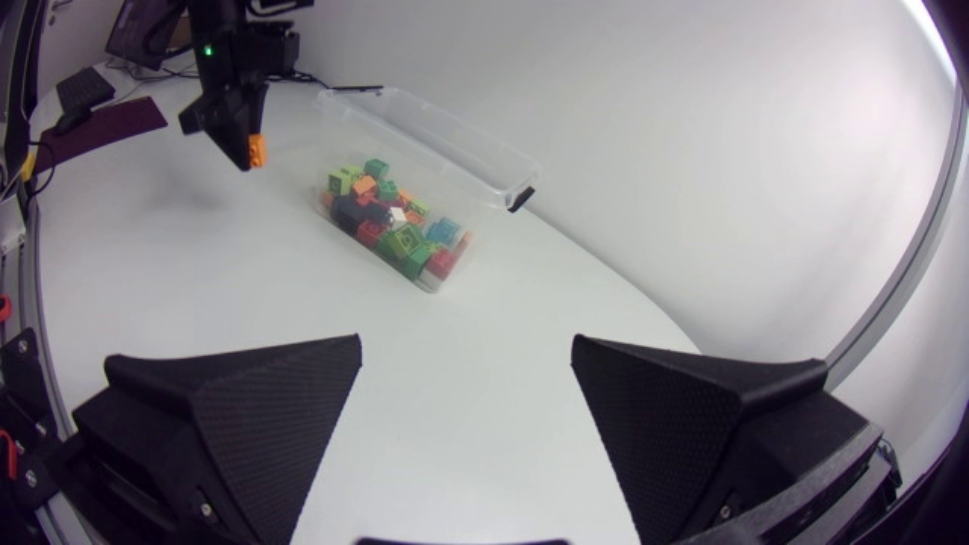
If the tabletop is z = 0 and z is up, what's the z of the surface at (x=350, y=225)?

20mm.

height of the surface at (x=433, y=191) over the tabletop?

140mm.

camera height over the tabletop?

304mm.

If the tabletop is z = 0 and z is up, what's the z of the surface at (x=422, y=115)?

158mm.

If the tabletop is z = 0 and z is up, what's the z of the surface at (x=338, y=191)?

59mm.

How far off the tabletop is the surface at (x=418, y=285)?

0mm.

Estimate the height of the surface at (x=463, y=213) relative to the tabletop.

135mm.

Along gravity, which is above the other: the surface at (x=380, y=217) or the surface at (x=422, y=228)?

The surface at (x=422, y=228).

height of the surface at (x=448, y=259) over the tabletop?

69mm.

